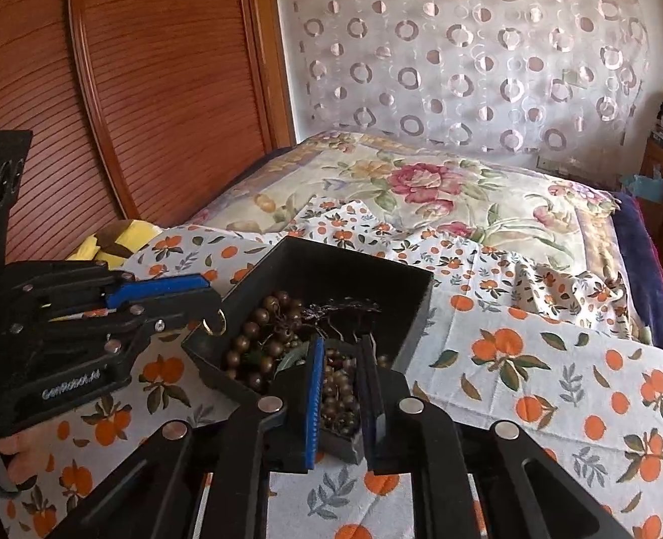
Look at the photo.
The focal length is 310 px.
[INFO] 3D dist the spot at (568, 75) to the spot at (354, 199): 154 cm
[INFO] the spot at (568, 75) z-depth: 109 cm
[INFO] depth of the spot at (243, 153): 116 cm
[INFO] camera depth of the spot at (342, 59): 171 cm
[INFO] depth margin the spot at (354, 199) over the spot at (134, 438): 76 cm
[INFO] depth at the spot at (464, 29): 125 cm
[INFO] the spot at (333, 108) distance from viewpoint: 198 cm
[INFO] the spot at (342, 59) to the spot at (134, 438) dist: 218 cm
